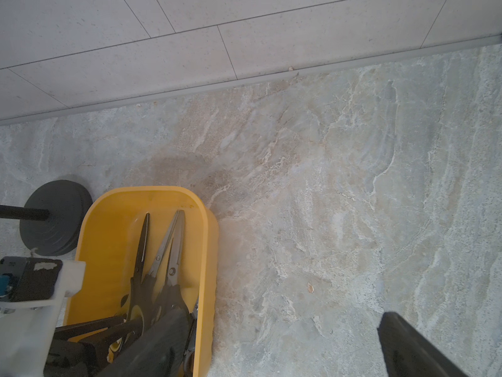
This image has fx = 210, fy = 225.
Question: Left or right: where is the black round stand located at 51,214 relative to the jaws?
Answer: Measured against the claw, the black round stand located at 51,214 lies left.

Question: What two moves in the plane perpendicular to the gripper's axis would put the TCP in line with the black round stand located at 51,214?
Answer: Aligning the claw with the black round stand located at 51,214 in the end effector's frame takes 36.4 cm left and 7.8 cm down.

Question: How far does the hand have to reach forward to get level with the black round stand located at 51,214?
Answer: The remaining forward travel before the fingers are even with the black round stand located at 51,214 is 22.2 cm.

